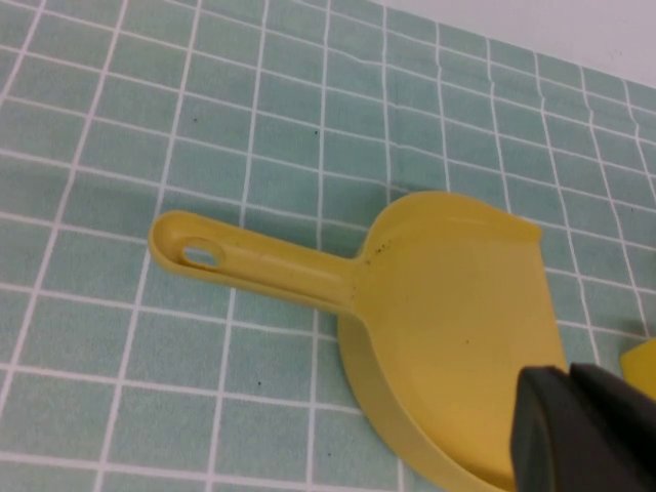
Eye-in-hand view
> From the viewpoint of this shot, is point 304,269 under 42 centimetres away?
Yes.
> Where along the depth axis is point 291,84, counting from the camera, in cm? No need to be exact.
Maybe 48 centimetres.
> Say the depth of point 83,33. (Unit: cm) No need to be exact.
Close to 44 centimetres.
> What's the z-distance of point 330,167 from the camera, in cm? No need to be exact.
Point 330,167 sits about 45 centimetres away.
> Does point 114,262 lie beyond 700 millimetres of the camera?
No.
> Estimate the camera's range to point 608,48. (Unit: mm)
Roughly 608 millimetres.
